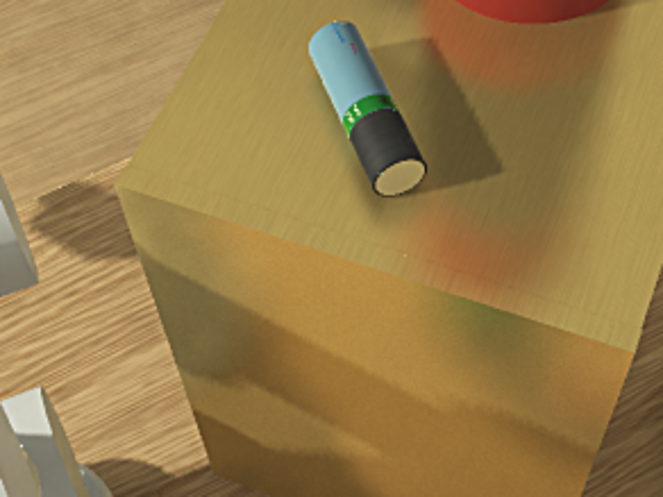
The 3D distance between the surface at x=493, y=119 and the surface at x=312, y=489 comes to 26.8 cm.
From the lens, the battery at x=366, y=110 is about 43.5 cm away.
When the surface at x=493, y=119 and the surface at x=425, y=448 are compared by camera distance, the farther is the surface at x=425, y=448.
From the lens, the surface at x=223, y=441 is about 63.6 cm away.
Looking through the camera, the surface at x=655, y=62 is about 46.8 cm away.
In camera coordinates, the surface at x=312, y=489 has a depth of 64.3 cm.
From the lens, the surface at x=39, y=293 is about 76.1 cm away.
